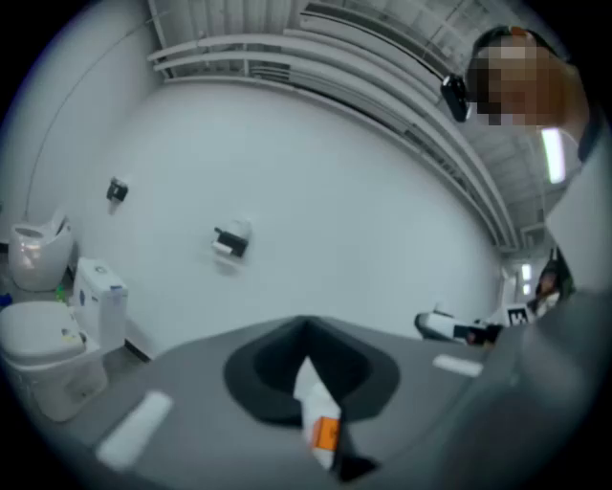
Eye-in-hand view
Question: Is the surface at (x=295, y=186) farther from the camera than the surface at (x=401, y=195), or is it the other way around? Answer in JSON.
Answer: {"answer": "surface at (x=401, y=195)"}

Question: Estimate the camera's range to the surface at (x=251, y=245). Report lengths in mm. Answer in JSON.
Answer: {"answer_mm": 760}

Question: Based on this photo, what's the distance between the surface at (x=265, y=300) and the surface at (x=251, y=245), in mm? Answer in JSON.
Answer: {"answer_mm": 305}

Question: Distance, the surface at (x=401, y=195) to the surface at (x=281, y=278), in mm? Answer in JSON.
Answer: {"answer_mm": 1146}

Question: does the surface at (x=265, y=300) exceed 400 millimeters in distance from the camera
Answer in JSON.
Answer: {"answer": true}

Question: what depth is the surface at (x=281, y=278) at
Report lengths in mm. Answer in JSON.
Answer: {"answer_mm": 764}

